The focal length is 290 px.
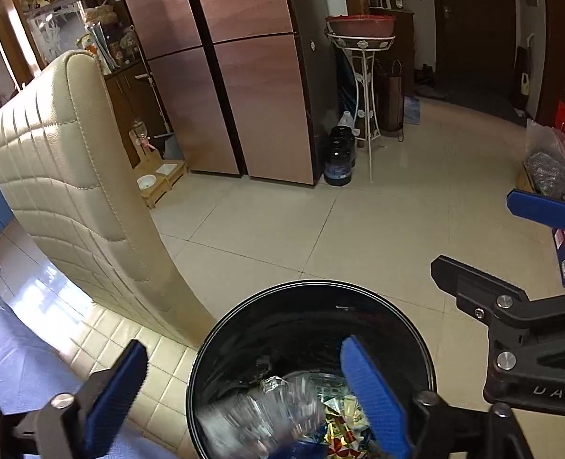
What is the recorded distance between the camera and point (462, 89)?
2.65 m

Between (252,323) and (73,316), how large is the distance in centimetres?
135.2

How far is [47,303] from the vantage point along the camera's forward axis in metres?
1.21

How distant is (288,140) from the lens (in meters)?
1.36

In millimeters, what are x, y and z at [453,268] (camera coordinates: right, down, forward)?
(78, 15, 115)

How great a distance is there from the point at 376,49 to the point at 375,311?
1271 mm

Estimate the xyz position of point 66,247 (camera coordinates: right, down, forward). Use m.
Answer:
(-0.352, 0.020, 0.383)

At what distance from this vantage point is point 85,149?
7.72 inches

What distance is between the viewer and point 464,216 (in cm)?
126.3

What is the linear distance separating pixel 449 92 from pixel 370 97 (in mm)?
1974

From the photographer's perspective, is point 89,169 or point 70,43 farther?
point 70,43

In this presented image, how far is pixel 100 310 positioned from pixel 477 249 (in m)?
1.43

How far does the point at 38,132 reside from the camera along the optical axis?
0.21 meters

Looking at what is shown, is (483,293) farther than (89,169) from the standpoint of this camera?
No

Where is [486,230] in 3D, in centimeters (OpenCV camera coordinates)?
(101.3, -2.8, 118.3)

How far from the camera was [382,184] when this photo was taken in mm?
1481

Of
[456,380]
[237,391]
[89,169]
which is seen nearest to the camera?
[89,169]

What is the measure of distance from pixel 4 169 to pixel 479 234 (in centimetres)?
164.0

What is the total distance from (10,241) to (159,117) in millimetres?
1804

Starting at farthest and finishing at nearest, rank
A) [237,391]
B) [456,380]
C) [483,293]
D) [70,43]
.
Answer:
[70,43] > [456,380] > [237,391] > [483,293]

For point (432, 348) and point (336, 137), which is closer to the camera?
point (432, 348)

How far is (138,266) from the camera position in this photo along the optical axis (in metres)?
0.28

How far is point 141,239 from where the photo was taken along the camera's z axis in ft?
0.90
